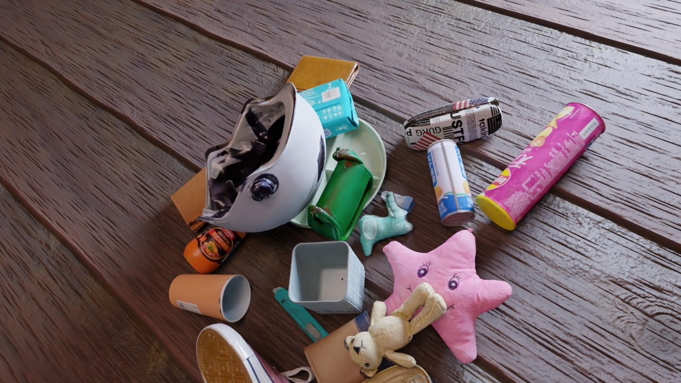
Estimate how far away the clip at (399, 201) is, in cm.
81.9
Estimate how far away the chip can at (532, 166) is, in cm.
73.9
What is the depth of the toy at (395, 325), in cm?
66.5
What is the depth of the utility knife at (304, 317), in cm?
78.5
